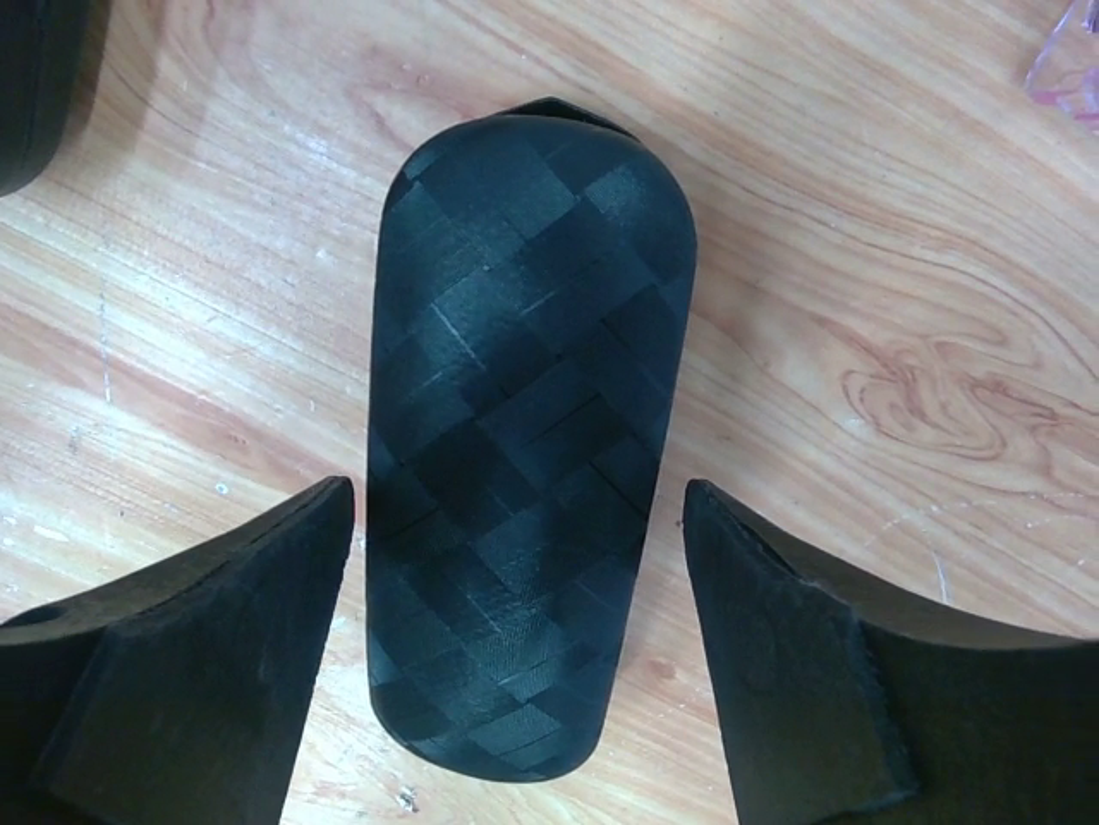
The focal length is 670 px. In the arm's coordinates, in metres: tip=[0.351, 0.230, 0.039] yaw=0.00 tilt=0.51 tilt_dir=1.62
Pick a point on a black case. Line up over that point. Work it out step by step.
Black case: at (40, 30)
Spot straight below the gripper: (515, 495)
Error right in the image: about -0.083 m
Error up in the image: about 0.092 m
Image right, in the arm's axes = (cos(yaw), sin(yaw)) = (cos(0.00), sin(0.00)) = (1.000, 0.000)
Image up, in the arm's axes = (-sin(yaw), cos(yaw)) = (0.000, 1.000)
Move = error right * image right + error up * image up = -0.083 * (1.000, 0.000) + 0.092 * (0.000, 1.000) = (-0.083, 0.092) m
Target = tip + move = (0.351, 0.230) + (-0.083, 0.092) = (0.268, 0.322) m
Distance to move = sqrt((-0.083)^2 + 0.092^2) = 0.124 m
Already lined up (within 0.02 m)? 0.124 >= 0.02, so no
